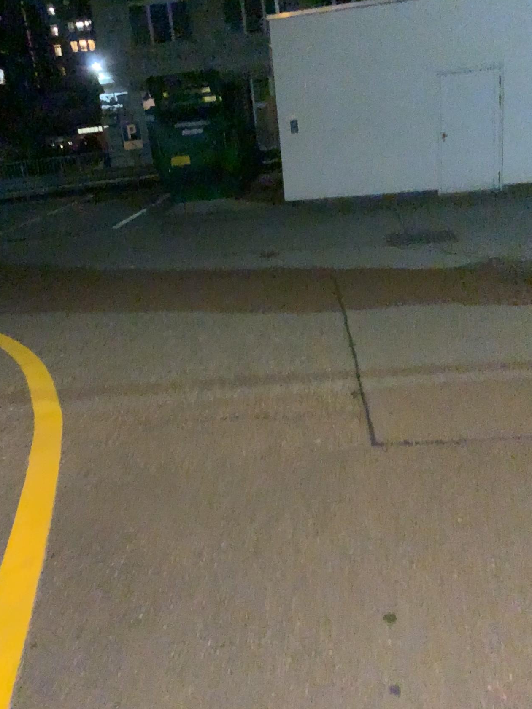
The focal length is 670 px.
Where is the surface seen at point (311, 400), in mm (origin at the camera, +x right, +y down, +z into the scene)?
(247, 251, 3649)

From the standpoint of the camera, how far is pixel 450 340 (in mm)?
4436

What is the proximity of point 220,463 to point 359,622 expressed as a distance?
1187mm

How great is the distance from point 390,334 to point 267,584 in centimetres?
280

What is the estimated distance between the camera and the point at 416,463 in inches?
113

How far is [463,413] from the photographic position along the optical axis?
3299 mm

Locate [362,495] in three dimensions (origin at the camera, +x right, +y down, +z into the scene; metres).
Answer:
(0.38, 0.56, 2.66)

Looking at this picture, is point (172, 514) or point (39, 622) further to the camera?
point (172, 514)

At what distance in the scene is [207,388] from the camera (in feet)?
13.2

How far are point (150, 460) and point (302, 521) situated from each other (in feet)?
3.04

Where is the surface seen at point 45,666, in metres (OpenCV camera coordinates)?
(-0.65, 0.92, 1.96)

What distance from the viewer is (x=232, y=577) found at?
226cm

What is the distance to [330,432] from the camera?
3243mm

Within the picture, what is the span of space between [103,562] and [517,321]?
3.40m

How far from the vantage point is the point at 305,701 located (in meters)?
1.76

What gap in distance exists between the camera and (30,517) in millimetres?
2774

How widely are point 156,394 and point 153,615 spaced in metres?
1.99

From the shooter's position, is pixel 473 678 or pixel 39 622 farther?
pixel 39 622

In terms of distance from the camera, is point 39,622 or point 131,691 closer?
point 131,691

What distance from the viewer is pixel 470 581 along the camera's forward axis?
2.12 metres

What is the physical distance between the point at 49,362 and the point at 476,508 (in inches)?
131

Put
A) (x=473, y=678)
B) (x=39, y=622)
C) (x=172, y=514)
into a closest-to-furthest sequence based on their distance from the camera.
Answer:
(x=473, y=678), (x=39, y=622), (x=172, y=514)

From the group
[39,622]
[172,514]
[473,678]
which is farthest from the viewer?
[172,514]
